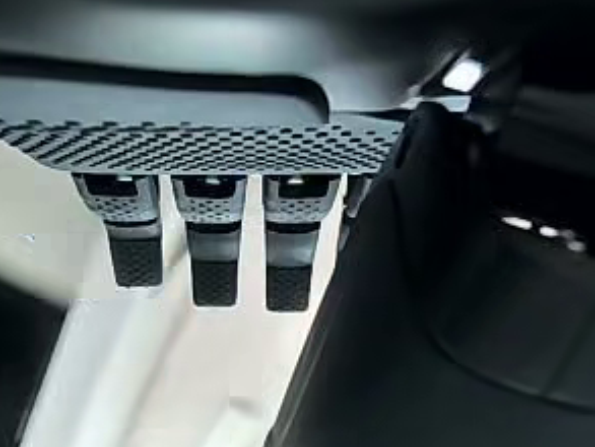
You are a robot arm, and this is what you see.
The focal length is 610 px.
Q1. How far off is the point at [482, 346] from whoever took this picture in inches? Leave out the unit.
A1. 2.5

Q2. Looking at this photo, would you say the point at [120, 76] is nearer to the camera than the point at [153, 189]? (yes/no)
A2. yes

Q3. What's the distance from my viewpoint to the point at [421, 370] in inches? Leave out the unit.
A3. 2.7

